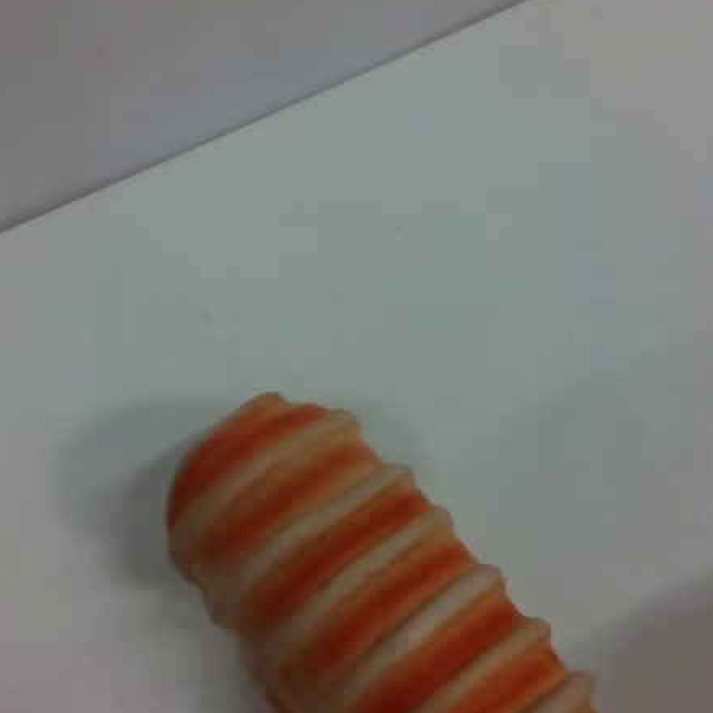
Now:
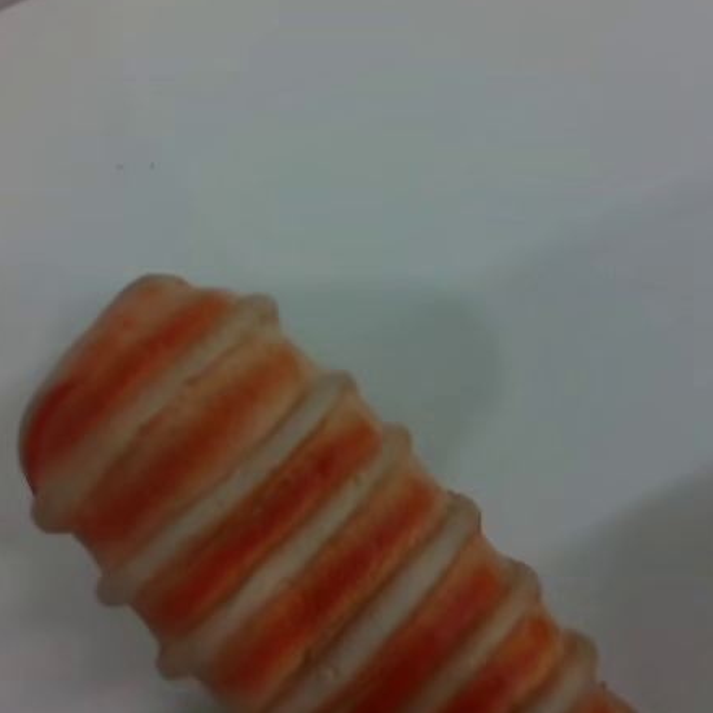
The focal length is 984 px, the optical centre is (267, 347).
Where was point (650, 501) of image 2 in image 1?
[652, 600]
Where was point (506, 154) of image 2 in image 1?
[526, 309]
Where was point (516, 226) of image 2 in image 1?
[535, 368]
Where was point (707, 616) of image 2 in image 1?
[700, 697]
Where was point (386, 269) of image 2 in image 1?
[429, 402]
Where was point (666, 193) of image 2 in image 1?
[659, 344]
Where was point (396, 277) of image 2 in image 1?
[437, 409]
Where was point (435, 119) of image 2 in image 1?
[467, 278]
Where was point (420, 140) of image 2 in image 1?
[455, 295]
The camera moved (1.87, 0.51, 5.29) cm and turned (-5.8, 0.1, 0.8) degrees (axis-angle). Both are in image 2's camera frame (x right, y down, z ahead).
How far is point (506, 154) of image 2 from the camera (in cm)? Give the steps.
In image 1: (526, 309)
Lens distortion: small
Corrected for the turn = (526, 309) rotated by (5.8, -0.1, -0.8) degrees = (525, 205)
Parallax in y = 205 - 154 = 51 px
Pixels from centre = 205 - 347 = -142 px
Depth = (focal length * move down - pixels from centre * move ahead) / parallax = (984 * 0.51 - (-142) * 5.29) / 51 = (501.84 - (-751.18)) / 51 = 1253.02 / 51 = 24.6 cm
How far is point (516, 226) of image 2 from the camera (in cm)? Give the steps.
In image 1: (535, 368)
Lens distortion: small
Corrected for the turn = (535, 368) rotated by (5.8, -0.1, -0.8) degrees = (534, 264)
Parallax in y = 264 - 226 = 38 px
Pixels from centre = 264 - 347 = -83 px
Depth = (focal length * move down - pixels from centre * move ahead) / parallax = (984 * 0.51 - (-83) * 5.29) / 38 = (501.84 - (-439.07)) / 38 = 940.91 / 38 = 24.8 cm
